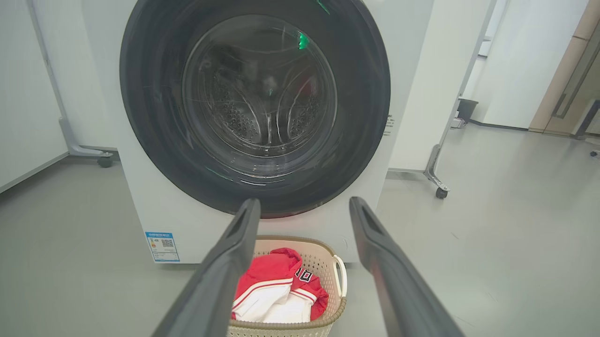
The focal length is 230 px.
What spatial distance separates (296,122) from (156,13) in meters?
0.316

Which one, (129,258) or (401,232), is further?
(401,232)

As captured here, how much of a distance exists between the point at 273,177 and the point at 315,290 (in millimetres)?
285

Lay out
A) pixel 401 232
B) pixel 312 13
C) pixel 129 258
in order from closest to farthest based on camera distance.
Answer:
pixel 312 13
pixel 129 258
pixel 401 232

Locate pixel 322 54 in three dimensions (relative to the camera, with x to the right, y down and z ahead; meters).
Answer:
(0.041, -0.240, 0.430)

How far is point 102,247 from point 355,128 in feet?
2.257

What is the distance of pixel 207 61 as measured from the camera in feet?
1.473

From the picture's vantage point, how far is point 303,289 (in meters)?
0.522

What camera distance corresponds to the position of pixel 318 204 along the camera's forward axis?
52.0 centimetres

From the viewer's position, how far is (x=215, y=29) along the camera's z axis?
1.356 feet

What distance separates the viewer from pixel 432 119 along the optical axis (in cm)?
114.2

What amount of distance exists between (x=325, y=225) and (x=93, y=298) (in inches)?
21.42

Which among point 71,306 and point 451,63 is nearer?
point 71,306

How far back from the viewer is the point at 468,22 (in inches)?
36.69

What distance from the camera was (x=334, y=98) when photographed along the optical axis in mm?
466

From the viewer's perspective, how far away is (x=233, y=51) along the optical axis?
0.449 metres

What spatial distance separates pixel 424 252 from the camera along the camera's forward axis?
2.944 feet

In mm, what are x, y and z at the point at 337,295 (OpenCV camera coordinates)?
(77, 247, 484)

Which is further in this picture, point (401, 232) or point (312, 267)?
point (401, 232)

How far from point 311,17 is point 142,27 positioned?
286mm

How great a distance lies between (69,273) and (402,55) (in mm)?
854

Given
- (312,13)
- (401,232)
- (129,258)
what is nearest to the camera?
(312,13)

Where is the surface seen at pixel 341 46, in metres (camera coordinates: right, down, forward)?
(0.074, -0.244, 0.410)
